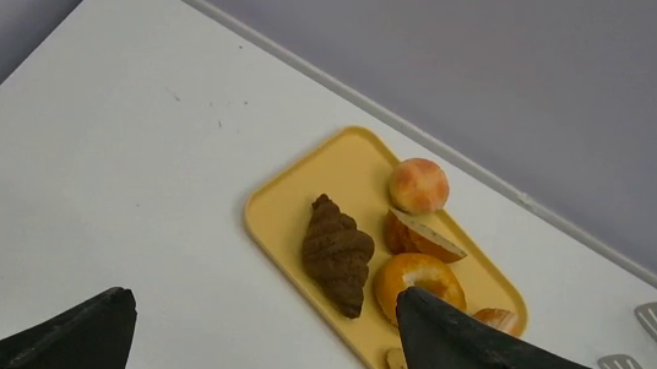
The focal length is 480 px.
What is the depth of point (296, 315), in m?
0.43
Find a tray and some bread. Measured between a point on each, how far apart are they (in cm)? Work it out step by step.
Tray: at (349, 168), depth ≈ 53.5 cm
Bread: at (407, 234), depth ≈ 48.7 cm
Gap in the image plane ≈ 9.1 cm
Depth gap = 53.5 - 48.7 = 4.8 cm
Straight-line distance = √(gap in the image plane² + depth gap²) = √(9.1² + 4.8²) = 10.3 cm
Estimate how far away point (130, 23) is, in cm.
50.2
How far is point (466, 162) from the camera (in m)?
0.65
